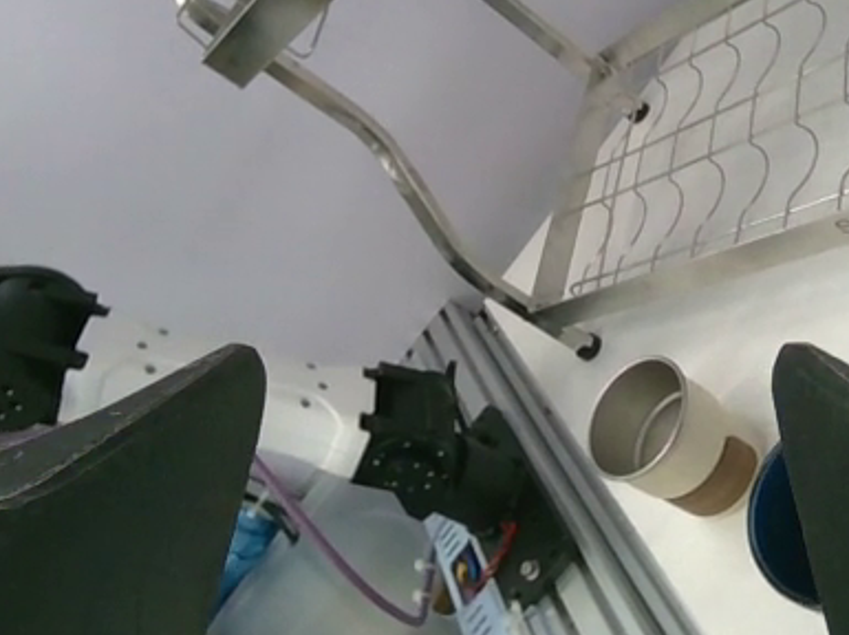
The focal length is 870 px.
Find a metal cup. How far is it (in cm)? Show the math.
Position in the image: (682, 420)
Edges: (606, 391), (735, 501)
Size in the image = sqrt((735 - 606)^2 + (501 - 391)^2) = 170 px
Real size: about 10.1 cm
Depth = focal length * real size / size in the image = 870 * 10.1 / 170 = 51.7 cm
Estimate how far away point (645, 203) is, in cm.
70.2
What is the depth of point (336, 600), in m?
0.82
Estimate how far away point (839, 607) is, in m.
0.12
